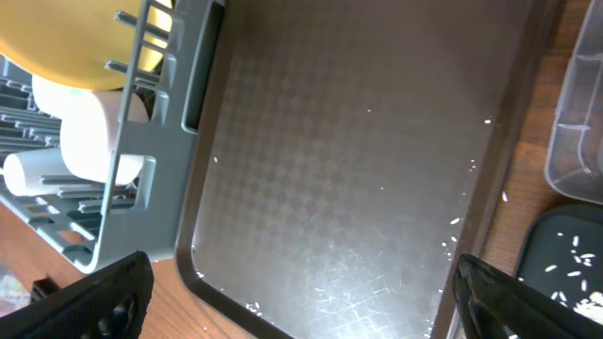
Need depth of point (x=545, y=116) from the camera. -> Point (x=545, y=116) sits about 20.7 centimeters away.
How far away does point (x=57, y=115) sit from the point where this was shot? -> Point (x=57, y=115) sits about 38.1 centimeters away.
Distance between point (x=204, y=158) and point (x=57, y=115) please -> Roughly 20.3 centimeters in a straight line.
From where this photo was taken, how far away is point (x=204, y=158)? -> I'd estimate 36.0 centimeters.
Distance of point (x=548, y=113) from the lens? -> Depth: 20.6 centimeters.
